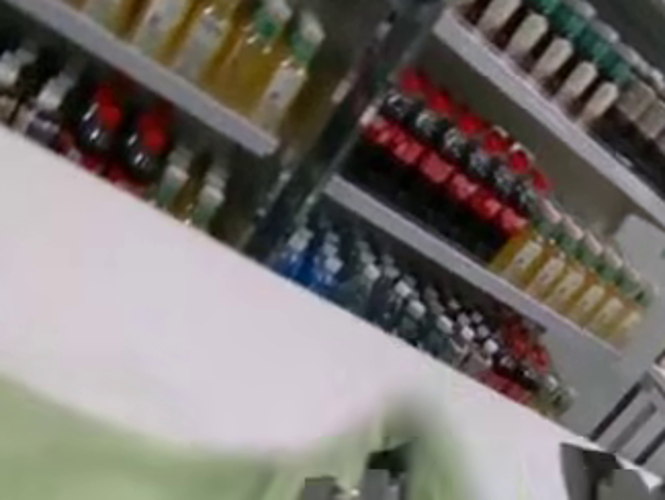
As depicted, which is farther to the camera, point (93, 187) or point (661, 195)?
point (661, 195)

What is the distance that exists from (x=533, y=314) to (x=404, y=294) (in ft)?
1.035

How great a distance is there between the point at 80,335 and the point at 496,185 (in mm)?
1130

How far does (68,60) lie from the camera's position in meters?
1.386

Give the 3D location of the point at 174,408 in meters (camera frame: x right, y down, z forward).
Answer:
(-0.083, 0.086, 0.379)

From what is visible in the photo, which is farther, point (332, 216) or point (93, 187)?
point (332, 216)

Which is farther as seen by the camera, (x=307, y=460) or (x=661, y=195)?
(x=661, y=195)

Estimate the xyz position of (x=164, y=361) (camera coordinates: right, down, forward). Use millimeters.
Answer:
(-94, 65, 405)

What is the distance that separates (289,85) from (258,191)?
0.648 feet

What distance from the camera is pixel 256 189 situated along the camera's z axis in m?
1.259

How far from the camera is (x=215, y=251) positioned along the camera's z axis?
0.548 metres

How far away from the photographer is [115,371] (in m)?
0.377

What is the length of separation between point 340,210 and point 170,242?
1094 mm

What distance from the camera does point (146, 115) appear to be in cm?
130.5

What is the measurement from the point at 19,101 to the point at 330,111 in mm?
502

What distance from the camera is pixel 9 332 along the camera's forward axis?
0.358 meters

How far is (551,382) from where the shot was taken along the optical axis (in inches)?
62.18

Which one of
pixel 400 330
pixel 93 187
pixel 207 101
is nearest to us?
pixel 93 187

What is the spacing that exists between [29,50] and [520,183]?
0.951 m

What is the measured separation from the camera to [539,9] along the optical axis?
1.290m

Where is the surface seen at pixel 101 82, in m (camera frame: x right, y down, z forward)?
(-0.417, -0.306, 1.366)

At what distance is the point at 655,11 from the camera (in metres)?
1.401

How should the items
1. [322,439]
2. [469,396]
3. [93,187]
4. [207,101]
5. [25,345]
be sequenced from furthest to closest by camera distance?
[207,101] → [469,396] → [93,187] → [322,439] → [25,345]
